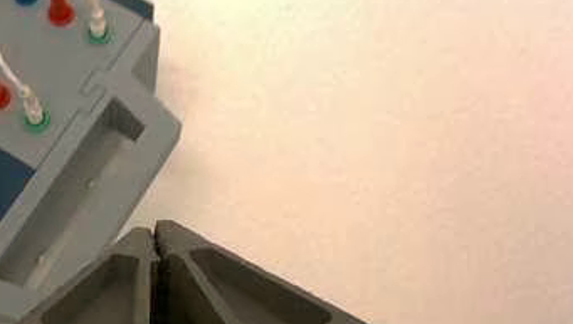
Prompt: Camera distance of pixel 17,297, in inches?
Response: The camera is 11.9 in from pixel 17,297.

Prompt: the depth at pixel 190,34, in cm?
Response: It's about 46.0 cm away.

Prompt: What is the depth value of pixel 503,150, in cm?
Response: I'd say 47.4 cm.

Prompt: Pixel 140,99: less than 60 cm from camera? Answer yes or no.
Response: yes

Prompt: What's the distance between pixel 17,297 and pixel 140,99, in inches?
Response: Around 4.4 in.

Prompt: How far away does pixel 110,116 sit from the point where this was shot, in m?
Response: The depth is 0.351 m.

